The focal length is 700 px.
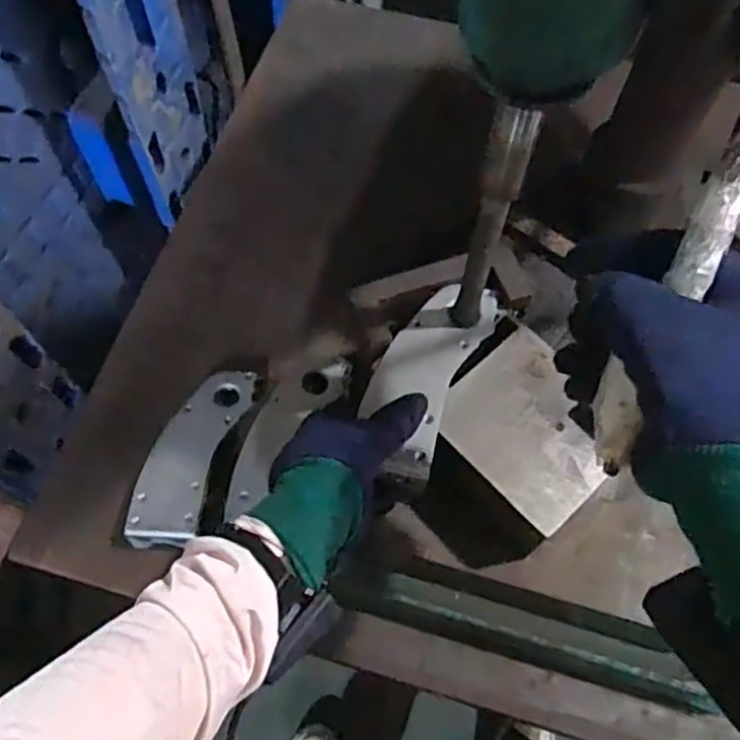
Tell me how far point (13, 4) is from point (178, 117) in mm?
232

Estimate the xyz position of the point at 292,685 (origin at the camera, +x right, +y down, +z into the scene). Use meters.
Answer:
(-0.135, 0.549, 1.216)

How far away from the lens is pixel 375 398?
0.527 m

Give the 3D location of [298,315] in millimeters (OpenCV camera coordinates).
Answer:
(-75, -57, 735)

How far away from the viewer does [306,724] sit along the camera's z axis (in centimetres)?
122.7

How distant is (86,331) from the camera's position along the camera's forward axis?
1.107 metres

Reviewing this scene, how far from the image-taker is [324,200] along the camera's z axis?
799mm

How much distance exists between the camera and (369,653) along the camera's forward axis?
0.603m

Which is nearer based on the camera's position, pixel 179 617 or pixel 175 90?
pixel 179 617

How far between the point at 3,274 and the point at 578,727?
84.5 cm

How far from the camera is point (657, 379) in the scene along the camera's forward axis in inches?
10.90

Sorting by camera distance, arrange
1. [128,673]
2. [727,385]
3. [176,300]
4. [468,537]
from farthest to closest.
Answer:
1. [176,300]
2. [468,537]
3. [128,673]
4. [727,385]

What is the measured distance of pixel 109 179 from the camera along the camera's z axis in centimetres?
103.4

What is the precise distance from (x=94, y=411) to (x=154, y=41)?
1.539ft

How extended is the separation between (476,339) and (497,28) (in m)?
0.275

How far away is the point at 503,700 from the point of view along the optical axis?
606 millimetres

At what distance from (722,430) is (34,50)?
0.883m

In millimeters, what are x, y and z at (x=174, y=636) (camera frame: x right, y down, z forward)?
(-106, 145, 380)

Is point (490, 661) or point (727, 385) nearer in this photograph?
point (727, 385)

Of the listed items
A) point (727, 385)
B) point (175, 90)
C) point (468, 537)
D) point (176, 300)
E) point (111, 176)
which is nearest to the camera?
point (727, 385)

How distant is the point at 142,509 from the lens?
0.608m

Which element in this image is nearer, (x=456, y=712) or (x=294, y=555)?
(x=294, y=555)

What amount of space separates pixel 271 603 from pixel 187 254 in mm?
471
